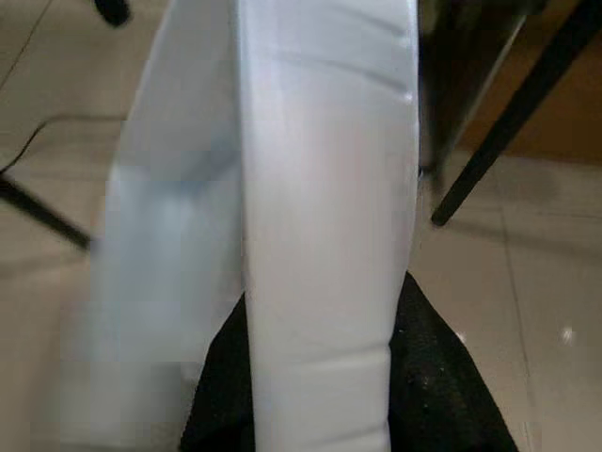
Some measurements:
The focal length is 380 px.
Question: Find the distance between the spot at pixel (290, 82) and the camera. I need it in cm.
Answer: It's roughly 6.3cm from the lens.

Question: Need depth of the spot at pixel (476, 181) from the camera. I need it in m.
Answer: I'd say 0.599m.

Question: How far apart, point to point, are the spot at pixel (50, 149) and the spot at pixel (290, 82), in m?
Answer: Looks like 0.939m.

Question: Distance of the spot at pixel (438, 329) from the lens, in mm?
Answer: Looks like 65mm.

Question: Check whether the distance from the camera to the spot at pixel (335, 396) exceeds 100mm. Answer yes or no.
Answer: No

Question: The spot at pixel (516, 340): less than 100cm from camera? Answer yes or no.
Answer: Yes

